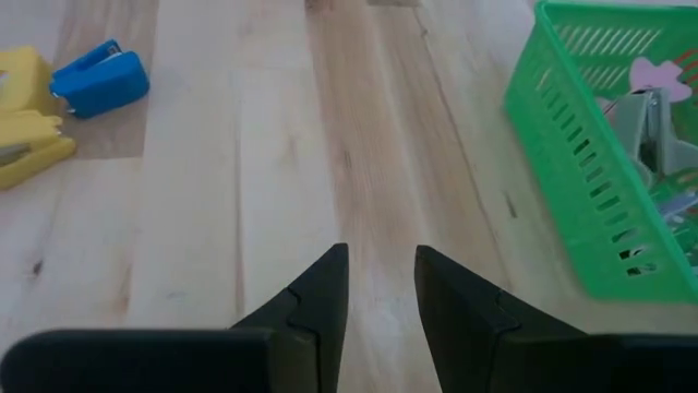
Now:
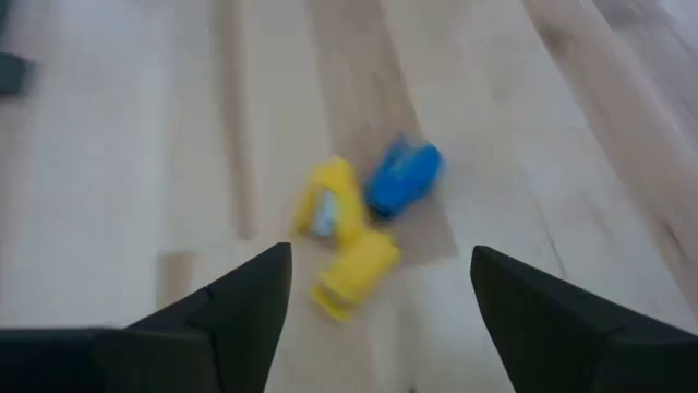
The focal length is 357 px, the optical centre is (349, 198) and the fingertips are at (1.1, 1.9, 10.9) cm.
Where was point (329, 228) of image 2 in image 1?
out of view
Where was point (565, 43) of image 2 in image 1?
[323, 3]
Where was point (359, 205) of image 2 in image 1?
[32, 90]
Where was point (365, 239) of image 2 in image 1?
[15, 114]
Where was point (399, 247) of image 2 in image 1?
[70, 135]
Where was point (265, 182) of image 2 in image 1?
out of view
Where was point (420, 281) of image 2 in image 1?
[89, 172]
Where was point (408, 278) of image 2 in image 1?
[77, 168]
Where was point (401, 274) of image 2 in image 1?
[72, 163]
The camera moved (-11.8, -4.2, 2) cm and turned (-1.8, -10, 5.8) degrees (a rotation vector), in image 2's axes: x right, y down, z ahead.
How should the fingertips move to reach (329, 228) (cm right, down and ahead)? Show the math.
Same point in image 1: out of view, so can't triangulate
Depth ≈ 15.4 cm
Right of the camera = (x − centre x) × depth ÷ focal length = (329 − 349) × 15.4 ÷ 357 = -0.9 cm
Down from the camera = (y − centre y) × depth ÷ focal length = (228 − 198) × 15.4 ÷ 357 = 1.3 cm
Offset = (right, down, depth) − fingertips = (-0.9, 1.3, 15.4) − (1.1, 1.9, 10.9) = (-2.0, -0.6, 4.5) cm
Between the fingers? no
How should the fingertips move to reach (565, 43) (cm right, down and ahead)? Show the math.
Same point in image 1: (323, 3)
Lens distortion: small
Without the rotation = (323, 3) rotated by (1.8, 10, -5.8) degrees = (365, -11)
Shift in x = 365 − 565 = -200 px
Pixels from centre = 365 − 349 = 16 px
Depth = (focal length × move right − pixels from centre × move ahead) ÷ shift = (357 × (-11.8) − 16 × 2) ÷ (-200) = (-4212.6 − 32) ÷ (-200) = -4244.6 ÷ (-200) = 21.2 cm
Right of the camera ≈ 13.0 cm
Down from the camera ≈ -9.3 cm
Offset = (right, down, depth) − fingertips = (13.0, -9.3, 21.2) − (1.1, 1.9, 10.9) = (11.9, -11.2, 10.3) cm
Between the fingers? no
